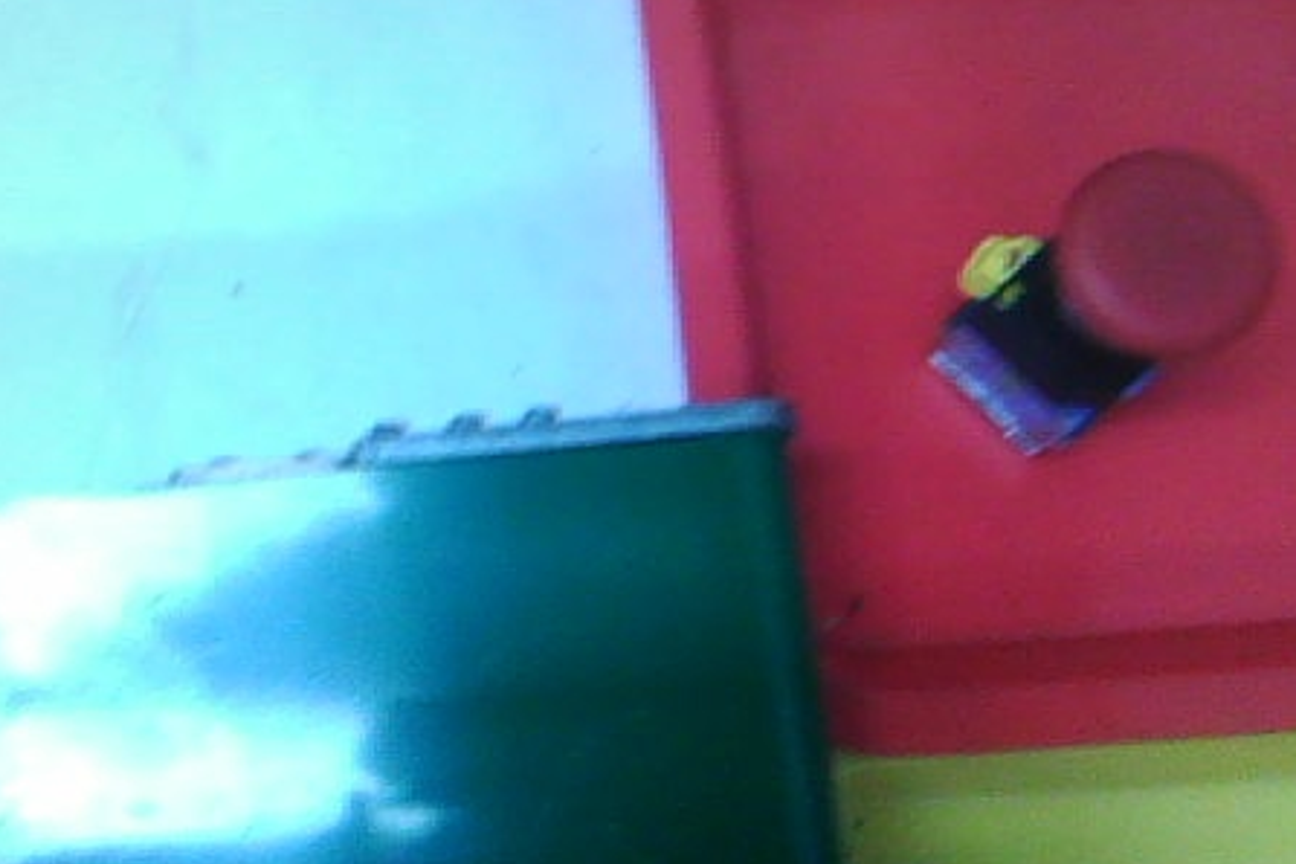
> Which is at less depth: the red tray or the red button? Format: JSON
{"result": "red button"}
